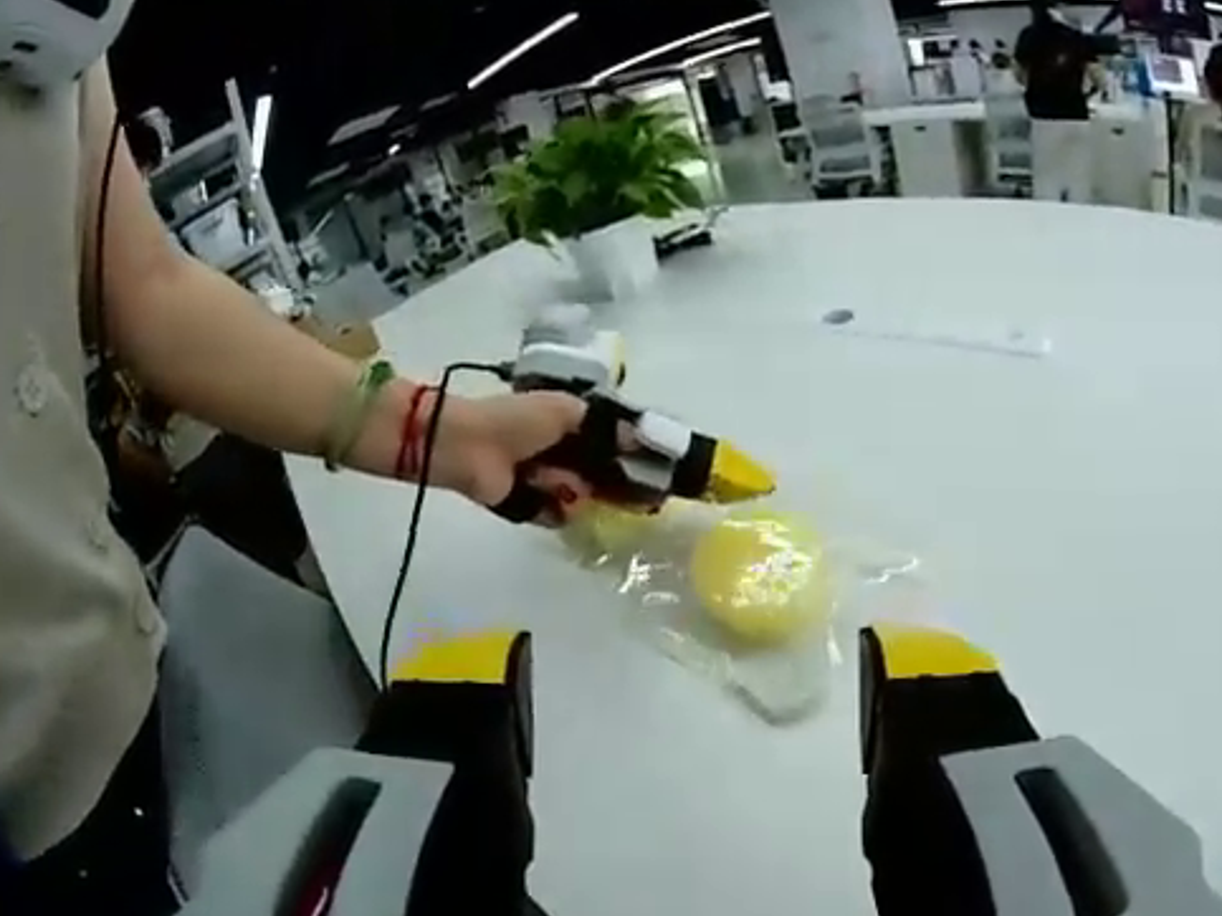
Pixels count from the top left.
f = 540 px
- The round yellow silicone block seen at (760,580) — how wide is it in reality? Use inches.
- around 2.9 inches
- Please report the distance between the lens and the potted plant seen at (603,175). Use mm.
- around 793 millimetres
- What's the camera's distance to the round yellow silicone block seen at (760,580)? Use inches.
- around 10.8 inches
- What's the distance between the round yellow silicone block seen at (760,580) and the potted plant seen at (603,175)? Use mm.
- around 714 millimetres
